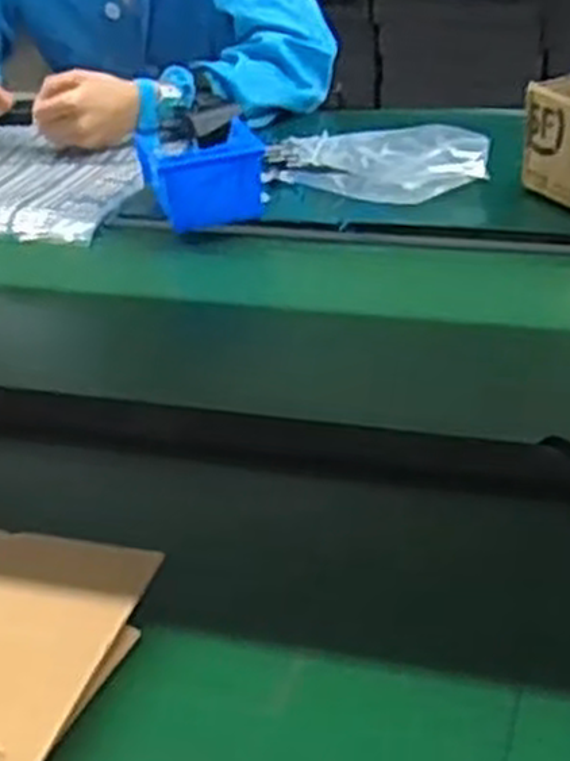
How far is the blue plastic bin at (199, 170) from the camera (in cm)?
102.5
